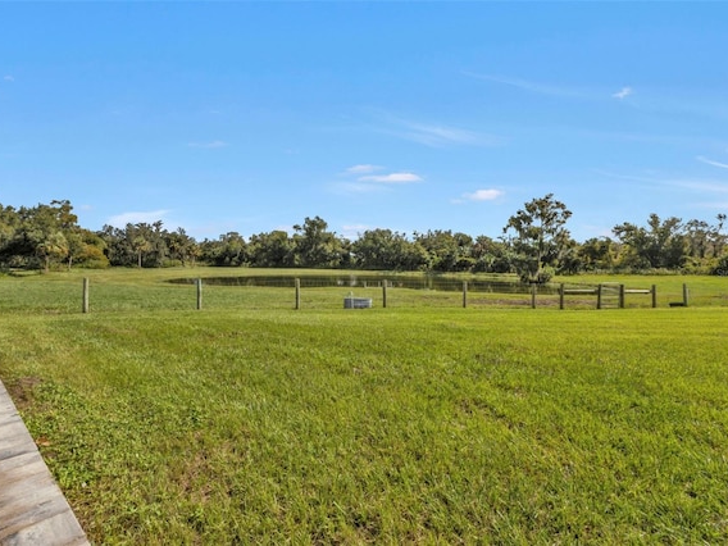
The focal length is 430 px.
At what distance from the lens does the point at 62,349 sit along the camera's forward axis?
6464 millimetres

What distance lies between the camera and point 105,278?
39565mm

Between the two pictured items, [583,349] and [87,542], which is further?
[583,349]

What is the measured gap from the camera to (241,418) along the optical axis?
3647mm

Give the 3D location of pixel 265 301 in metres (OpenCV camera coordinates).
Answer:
(-4.41, 1.31, 19.12)

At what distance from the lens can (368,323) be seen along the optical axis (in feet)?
29.9

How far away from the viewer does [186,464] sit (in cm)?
294

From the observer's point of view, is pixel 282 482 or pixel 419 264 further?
pixel 419 264

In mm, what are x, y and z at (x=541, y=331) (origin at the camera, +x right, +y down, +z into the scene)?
(3161, 1045, 7742)

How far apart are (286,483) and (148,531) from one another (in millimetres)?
791

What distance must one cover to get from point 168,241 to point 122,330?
2987 inches

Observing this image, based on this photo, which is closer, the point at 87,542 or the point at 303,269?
the point at 87,542

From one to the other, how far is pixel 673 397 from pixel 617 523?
2.22 m

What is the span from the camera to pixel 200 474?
2.81m

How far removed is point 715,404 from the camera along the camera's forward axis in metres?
3.82

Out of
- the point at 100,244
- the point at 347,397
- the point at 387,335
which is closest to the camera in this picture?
the point at 347,397

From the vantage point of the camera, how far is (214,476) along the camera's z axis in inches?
110

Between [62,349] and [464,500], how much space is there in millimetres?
6561

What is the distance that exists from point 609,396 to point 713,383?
1294 mm

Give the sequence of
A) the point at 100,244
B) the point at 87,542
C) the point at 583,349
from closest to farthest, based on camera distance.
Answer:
the point at 87,542
the point at 583,349
the point at 100,244

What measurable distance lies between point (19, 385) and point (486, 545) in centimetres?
514

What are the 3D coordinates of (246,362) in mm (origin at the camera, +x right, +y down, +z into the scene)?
(-1522, 1157, 5514)

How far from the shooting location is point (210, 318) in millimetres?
9866
